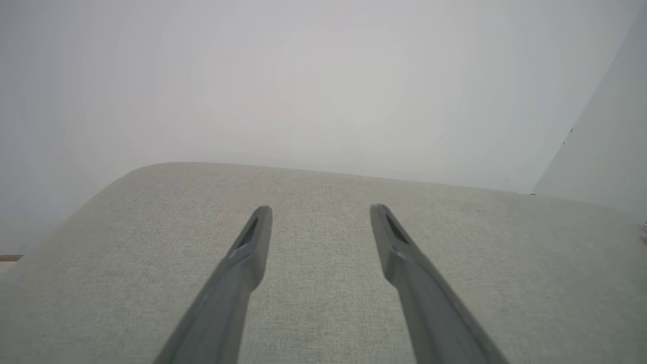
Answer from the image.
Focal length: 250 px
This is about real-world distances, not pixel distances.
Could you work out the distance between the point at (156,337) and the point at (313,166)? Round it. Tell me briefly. Straight-line distance, the point at (156,337) to the point at (313,166): 49cm.
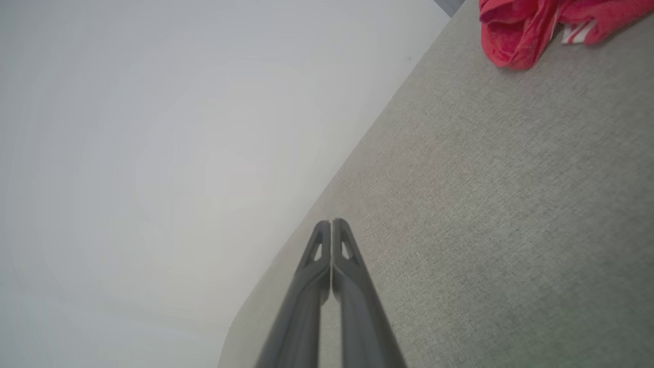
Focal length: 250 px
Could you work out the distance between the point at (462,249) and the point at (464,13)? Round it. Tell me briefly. Straight-line distance, the point at (462,249) to the point at (464,13): 32cm.
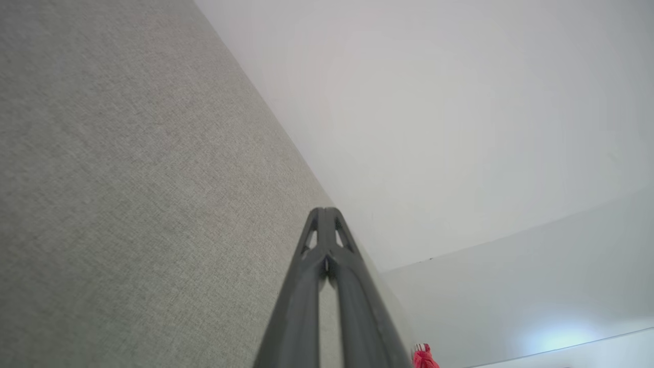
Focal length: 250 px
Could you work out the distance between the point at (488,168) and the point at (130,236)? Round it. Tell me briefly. Straight-line distance, the point at (488,168) to the point at (130,236): 70cm.
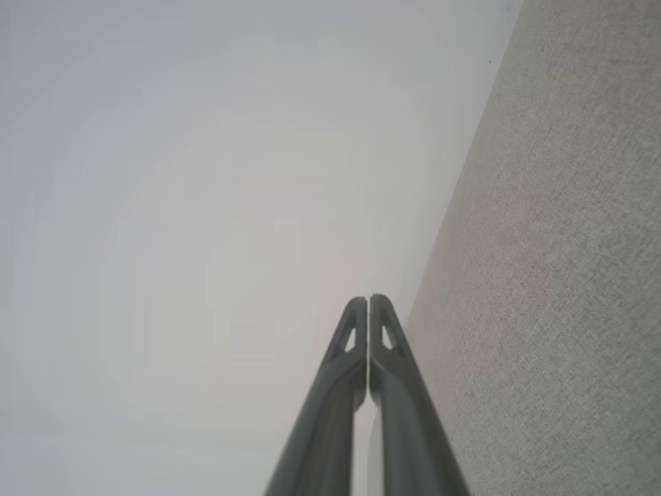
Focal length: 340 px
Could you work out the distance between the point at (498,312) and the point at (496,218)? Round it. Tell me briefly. Straight-line distance, the point at (498,312) to the point at (496,218): 8cm.
